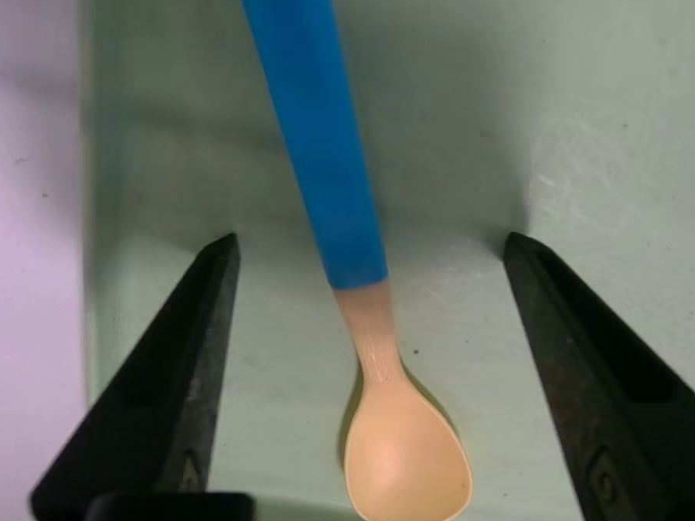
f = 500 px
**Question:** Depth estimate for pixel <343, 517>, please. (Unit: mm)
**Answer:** about 179 millimeters

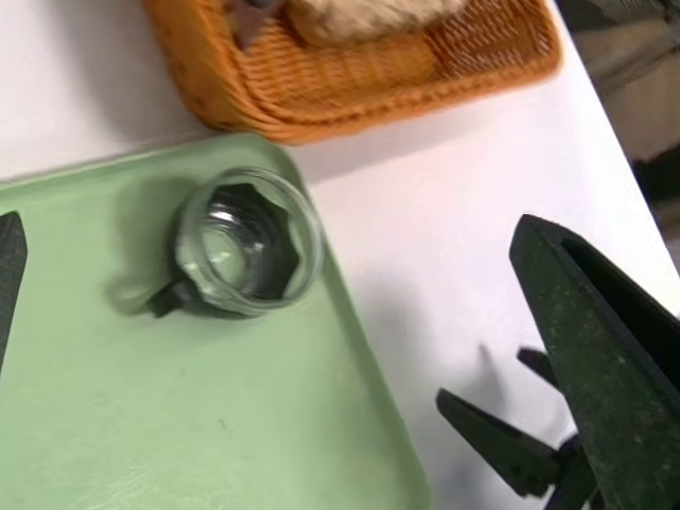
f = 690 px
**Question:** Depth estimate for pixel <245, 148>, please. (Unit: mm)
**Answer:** about 423 millimeters

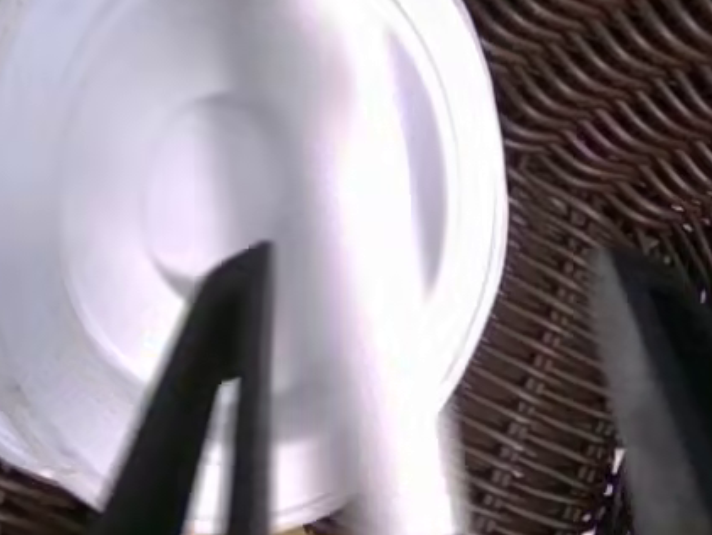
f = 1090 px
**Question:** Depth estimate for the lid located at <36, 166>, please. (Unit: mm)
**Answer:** about 158 millimeters

